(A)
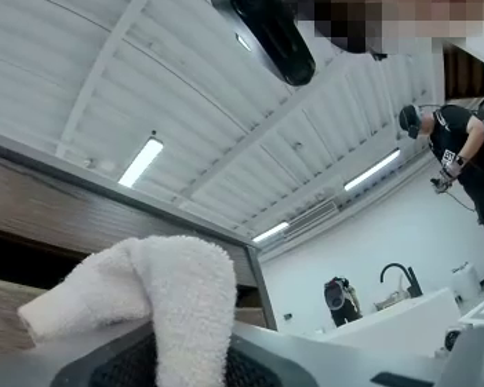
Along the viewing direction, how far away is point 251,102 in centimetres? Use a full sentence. From where the picture was taken, point 251,102 is about 252 cm away.
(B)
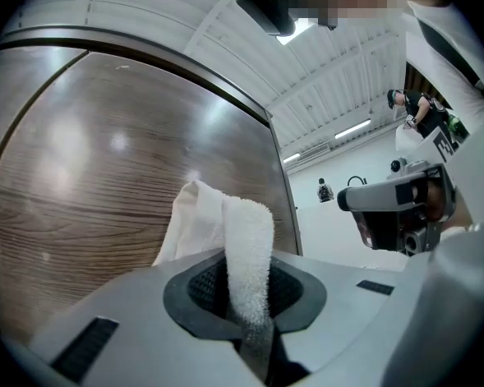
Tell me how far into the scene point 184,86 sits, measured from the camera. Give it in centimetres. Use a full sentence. The depth of point 184,86 is 14 cm.
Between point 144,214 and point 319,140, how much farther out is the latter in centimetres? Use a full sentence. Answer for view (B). Along the optical axis, point 319,140 lies beyond point 144,214 by 364 cm.
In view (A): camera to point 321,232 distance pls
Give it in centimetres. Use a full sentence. The camera is separated from point 321,232 by 510 cm.
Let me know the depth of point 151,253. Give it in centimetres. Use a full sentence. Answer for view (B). The distance from the camera to point 151,253 is 8 cm.
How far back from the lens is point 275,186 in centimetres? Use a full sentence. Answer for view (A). Along the camera's viewing axis, point 275,186 is 397 cm out.
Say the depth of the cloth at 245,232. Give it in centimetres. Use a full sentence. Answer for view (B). The camera's distance to the cloth at 245,232 comes out to 7 cm.
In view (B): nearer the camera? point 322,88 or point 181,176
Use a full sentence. Of the two, point 322,88 and point 181,176, the one nearest the camera is point 181,176.
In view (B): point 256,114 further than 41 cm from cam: no
